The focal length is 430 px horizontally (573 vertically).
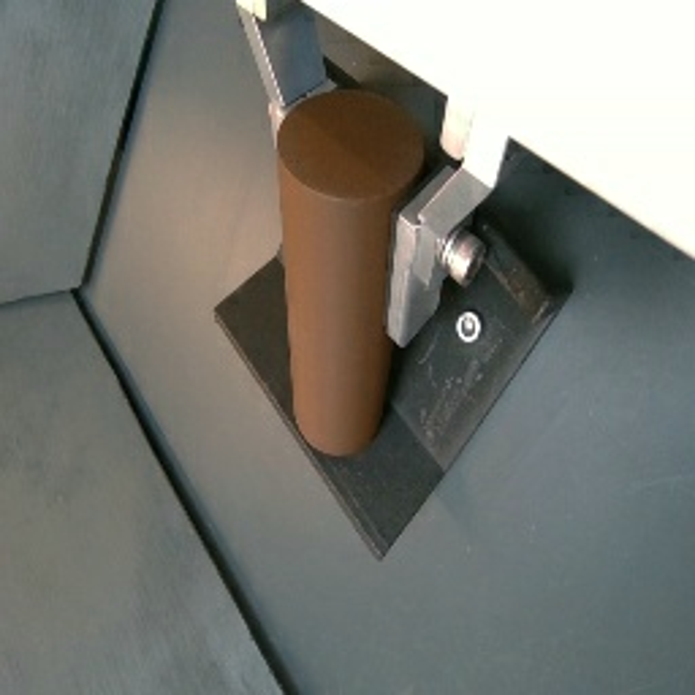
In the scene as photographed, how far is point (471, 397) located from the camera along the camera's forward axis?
0.586ft

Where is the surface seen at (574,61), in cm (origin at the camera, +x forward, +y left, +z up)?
(6.1, -3.4, 3.1)

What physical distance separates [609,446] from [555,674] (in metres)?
0.078

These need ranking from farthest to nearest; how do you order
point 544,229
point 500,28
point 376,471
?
point 376,471, point 544,229, point 500,28

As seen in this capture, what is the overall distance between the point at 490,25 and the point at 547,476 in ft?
0.471

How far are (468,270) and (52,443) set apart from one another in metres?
0.315

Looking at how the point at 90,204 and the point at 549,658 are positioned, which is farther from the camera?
the point at 90,204

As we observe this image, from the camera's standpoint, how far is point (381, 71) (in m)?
0.196

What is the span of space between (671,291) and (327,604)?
19.7 centimetres

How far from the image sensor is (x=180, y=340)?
11.27 inches

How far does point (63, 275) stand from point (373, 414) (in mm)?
288

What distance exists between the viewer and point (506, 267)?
4.41 inches

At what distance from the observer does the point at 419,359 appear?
189 millimetres

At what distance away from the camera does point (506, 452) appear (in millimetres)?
179

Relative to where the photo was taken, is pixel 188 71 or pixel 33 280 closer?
pixel 188 71

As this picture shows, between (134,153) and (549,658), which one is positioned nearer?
(549,658)

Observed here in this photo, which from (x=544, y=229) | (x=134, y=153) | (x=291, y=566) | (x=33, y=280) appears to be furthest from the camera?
(x=33, y=280)

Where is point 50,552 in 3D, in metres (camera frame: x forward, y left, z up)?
(0.275, 0.190, -0.101)

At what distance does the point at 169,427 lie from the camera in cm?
30.1

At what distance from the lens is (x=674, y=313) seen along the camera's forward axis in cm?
14.6

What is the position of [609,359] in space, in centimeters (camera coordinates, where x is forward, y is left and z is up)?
(15.7, -10.1, -0.3)

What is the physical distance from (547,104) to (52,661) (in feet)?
1.072

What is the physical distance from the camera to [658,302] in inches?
5.83
